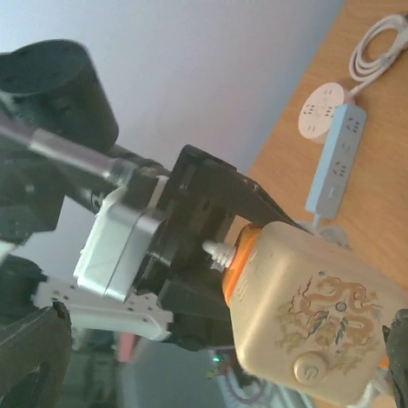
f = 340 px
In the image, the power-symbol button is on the right.
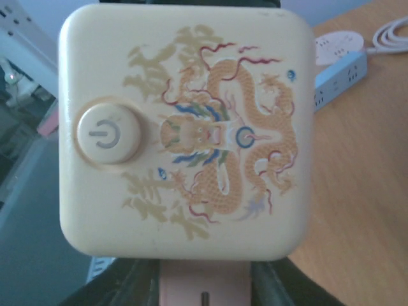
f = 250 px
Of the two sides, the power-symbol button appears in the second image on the left.
